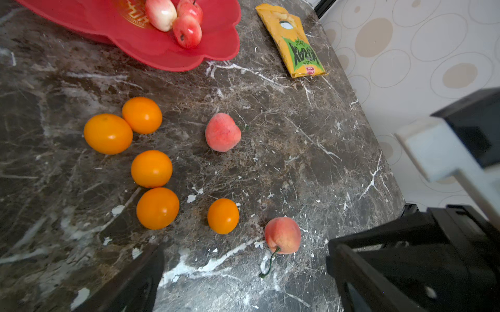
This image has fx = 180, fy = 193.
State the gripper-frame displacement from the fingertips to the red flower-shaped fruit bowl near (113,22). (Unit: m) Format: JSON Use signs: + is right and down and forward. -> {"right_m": -0.15, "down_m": -0.13, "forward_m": 0.18}
